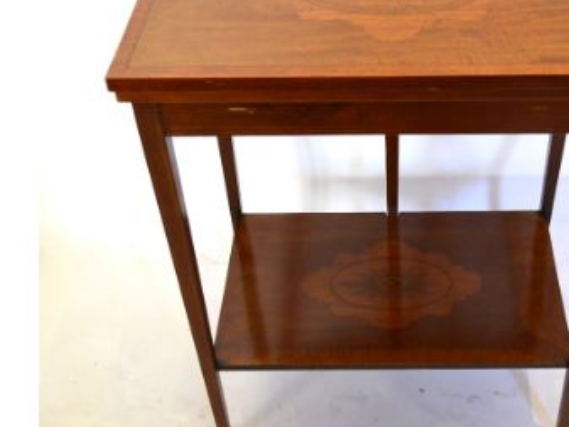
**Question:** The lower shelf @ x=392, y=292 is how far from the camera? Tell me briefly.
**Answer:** Roughly 5.3 ft.

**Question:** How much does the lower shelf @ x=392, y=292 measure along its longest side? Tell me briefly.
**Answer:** close to 1.4 ft

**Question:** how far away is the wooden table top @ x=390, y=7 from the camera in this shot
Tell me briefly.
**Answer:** Close to 4.3 ft.

